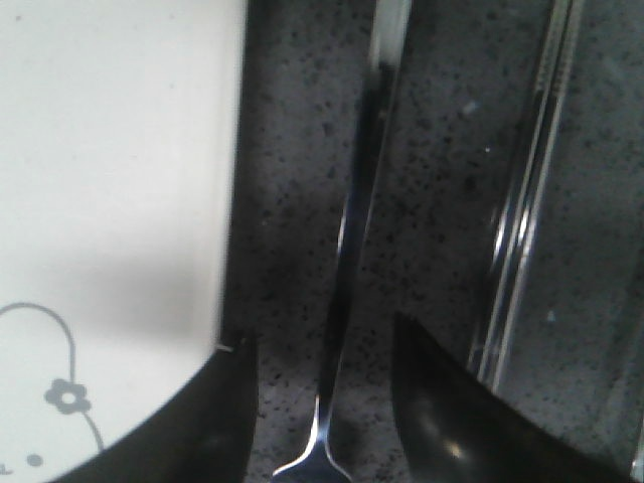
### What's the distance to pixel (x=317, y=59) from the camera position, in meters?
Roughly 0.123 meters from the viewpoint.

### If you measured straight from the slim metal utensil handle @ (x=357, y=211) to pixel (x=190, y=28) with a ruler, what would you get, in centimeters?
They're about 6.1 centimeters apart.

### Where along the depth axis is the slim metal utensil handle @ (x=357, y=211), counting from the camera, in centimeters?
Depth: 13.3 centimeters.

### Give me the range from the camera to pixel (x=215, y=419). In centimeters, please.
It's 7.7 centimeters away.

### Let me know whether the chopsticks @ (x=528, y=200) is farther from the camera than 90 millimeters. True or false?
true

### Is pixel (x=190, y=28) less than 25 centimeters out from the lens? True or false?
true

